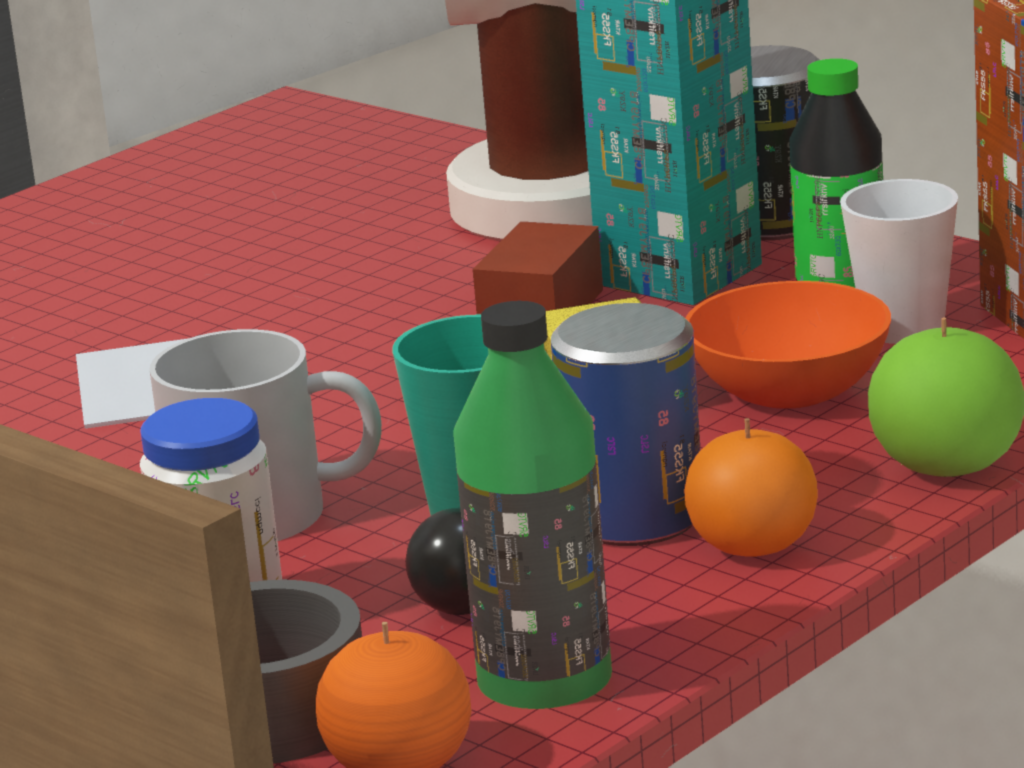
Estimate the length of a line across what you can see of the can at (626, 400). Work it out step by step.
True size ≈ 12.7 cm
Endpoints: (620, 303), (635, 545)
Size in pixels = √((635 − 620)² + (545 − 303)²) = 242 px
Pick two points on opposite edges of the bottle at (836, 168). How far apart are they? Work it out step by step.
True size ≈ 13.5 cm
Endpoints: (832, 59), (841, 284)
Size in pixels = √((841 − 832)² + (284 − 59)²) = 225 px
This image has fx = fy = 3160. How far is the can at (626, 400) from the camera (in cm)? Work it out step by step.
Distance from the camera = focal length × true size / size in pixels = 3160 × 12.7 / 242 = 165.8 cm
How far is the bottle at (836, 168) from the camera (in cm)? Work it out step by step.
Distance from the camera = focal length × true size / size in pixels = 3160 × 13.5 / 225 = 189.6 cm
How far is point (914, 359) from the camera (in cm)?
166.2
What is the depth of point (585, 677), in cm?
149.8
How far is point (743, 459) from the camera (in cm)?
159.5
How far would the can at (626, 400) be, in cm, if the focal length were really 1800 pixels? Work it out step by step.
Distance from the camera = focal length × true size / size in pixels = 1800 × 12.7 / 242 = 94.5 cm
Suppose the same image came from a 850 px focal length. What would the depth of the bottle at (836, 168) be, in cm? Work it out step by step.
Distance from the camera = focal length × true size / size in pixels = 850 × 13.5 / 225 = 51.0 cm
